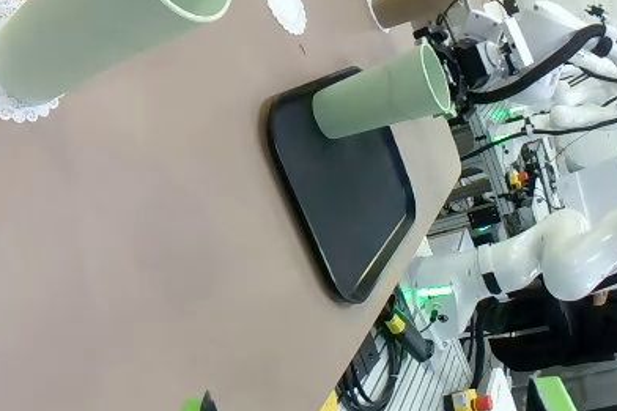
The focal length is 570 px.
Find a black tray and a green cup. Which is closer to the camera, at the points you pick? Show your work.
Black tray: at (348, 188), depth ≈ 77.8 cm
Green cup: at (391, 93), depth ≈ 66.3 cm
Depths: 66.3 < 77.8
Closer: green cup
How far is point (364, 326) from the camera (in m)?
0.707
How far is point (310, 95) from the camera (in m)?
0.716
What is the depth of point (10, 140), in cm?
31.2
